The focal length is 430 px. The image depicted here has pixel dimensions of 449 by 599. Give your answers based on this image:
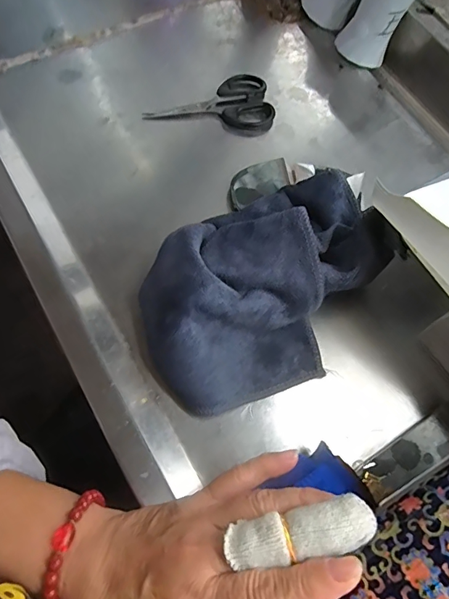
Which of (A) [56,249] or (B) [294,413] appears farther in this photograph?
(A) [56,249]

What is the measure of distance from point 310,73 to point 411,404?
371 mm

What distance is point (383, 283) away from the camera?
16.01 inches

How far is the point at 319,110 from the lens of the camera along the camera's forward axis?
0.459 meters

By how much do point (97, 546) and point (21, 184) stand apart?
0.303m

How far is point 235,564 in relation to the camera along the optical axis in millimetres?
206

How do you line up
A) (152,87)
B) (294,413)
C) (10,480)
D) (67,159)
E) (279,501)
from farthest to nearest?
(67,159) → (152,87) → (294,413) → (10,480) → (279,501)

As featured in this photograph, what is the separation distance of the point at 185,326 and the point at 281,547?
0.153 meters

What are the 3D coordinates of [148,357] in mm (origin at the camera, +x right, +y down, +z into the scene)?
(-60, 46, 337)

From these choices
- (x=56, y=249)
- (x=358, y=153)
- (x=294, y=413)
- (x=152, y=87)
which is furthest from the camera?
(x=152, y=87)

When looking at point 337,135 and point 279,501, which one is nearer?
point 279,501

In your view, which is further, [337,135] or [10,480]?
[337,135]

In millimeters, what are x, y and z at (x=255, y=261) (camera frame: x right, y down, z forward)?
(23, -28, 315)

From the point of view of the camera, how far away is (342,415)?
12.97 inches

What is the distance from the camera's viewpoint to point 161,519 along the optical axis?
24.4 cm

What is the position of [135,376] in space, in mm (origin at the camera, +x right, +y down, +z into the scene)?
(-69, 60, 333)

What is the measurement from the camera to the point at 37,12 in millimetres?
814

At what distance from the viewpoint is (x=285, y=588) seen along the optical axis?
19.4 centimetres

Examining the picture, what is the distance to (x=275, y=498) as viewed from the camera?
232 mm

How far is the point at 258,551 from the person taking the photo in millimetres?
205

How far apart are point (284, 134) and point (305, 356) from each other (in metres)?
0.240

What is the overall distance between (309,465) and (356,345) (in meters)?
0.121

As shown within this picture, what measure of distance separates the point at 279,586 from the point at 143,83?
19.29 inches
